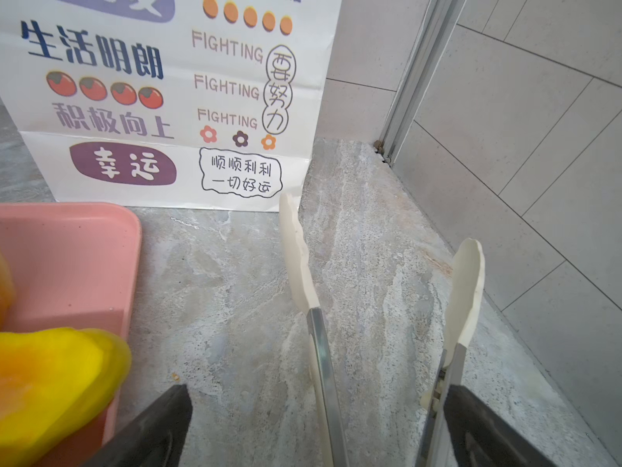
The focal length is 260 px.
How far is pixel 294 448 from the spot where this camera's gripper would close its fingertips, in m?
0.075

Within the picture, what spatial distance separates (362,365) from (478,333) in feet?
0.386

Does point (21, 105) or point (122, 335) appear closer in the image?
point (122, 335)

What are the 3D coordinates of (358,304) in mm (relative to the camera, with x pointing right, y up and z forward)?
(40, -57, 218)

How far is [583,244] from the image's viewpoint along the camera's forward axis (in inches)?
9.57

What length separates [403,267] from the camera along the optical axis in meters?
0.262

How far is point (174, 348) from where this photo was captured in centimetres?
16.3

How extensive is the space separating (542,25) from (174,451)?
43.4 centimetres

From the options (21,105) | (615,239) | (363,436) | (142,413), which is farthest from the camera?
(615,239)

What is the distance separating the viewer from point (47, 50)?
0.164 metres

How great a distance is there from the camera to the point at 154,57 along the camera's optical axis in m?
0.176

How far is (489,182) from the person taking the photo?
33.1 centimetres

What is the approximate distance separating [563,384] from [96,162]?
467mm

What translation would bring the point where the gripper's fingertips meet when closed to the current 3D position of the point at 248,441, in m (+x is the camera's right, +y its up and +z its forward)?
(-0.034, -0.050, 0.047)

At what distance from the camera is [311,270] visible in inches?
9.17

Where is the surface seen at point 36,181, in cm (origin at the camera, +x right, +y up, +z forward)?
(-24.5, 4.3, 24.1)

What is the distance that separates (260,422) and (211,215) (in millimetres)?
174

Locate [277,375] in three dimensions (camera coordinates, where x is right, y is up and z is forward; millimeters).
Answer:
(-21, -86, 165)

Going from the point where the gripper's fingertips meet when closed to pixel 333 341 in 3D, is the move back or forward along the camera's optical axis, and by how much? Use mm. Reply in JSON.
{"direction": "forward", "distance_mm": 99}

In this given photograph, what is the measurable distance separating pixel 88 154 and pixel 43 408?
0.173 metres

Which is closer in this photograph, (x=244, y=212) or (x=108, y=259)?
(x=108, y=259)

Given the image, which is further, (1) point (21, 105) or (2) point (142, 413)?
(1) point (21, 105)

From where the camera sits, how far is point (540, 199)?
0.911 feet

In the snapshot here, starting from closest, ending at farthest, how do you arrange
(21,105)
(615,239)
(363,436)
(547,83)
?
1. (363,436)
2. (21,105)
3. (615,239)
4. (547,83)

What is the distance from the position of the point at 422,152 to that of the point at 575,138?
0.656ft

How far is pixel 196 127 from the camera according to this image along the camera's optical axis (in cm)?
20.9

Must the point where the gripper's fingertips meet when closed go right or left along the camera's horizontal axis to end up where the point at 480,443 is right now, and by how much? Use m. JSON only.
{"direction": "right", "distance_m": 0.046}
